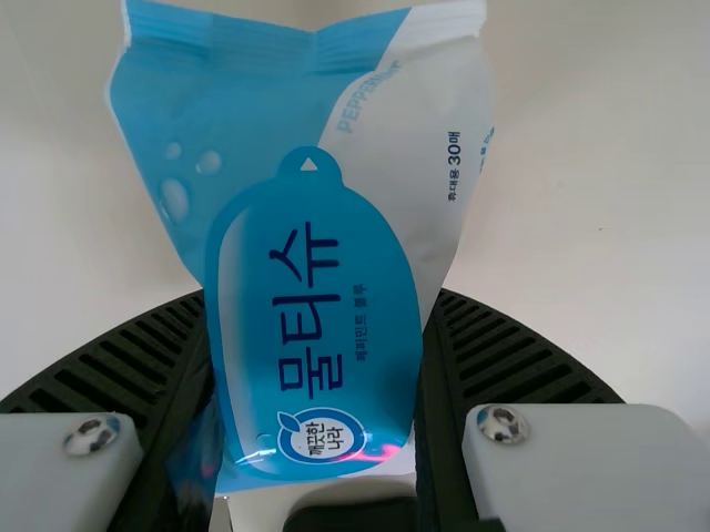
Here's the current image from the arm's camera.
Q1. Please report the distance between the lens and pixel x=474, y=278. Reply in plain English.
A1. Pixel x=474, y=278 is at a depth of 0.215 metres.

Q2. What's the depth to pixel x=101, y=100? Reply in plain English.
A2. The distance from the camera to pixel x=101, y=100 is 0.163 metres.

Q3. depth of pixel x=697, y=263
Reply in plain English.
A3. Looking through the camera, pixel x=697, y=263 is about 0.231 metres away.

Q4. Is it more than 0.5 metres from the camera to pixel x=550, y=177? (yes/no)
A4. no

